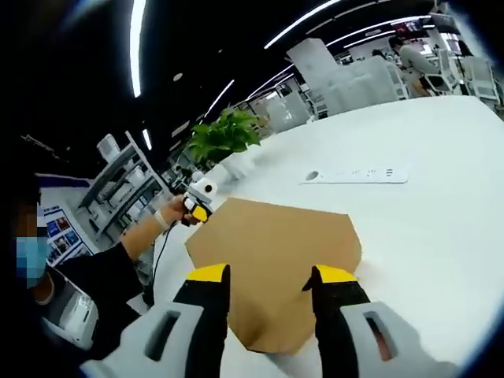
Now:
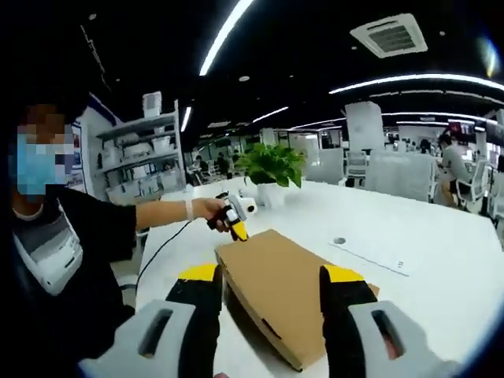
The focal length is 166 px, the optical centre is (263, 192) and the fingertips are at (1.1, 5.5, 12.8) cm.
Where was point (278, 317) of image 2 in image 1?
[259, 293]
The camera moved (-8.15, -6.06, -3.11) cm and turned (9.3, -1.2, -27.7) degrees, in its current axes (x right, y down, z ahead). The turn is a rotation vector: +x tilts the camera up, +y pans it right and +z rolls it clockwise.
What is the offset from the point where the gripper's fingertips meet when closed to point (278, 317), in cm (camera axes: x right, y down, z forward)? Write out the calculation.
Same point in image 1: (259, 293)
Lens distortion: too large to triangulate
Depth by eye ≈ 16.7 cm
Right of the camera ≈ 1.9 cm
Down from the camera ≈ 16.1 cm
From the fingertips = (right, down, depth) − fingertips = (1.9, 16.1, 16.7) − (1.1, 5.5, 12.8) = (0.8, 10.6, 3.9) cm
Between the fingers? no
